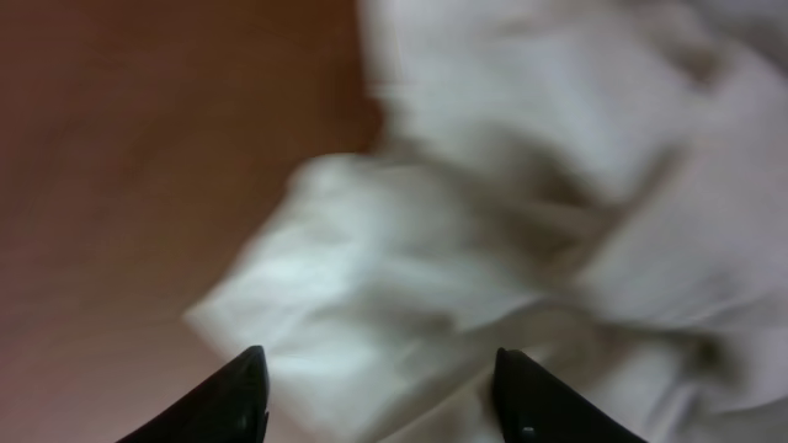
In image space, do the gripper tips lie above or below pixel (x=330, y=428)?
above
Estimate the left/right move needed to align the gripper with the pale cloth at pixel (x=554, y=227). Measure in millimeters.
46 mm right
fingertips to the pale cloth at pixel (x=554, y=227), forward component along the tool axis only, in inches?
~1.1 in
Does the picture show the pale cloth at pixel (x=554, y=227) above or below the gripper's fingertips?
above
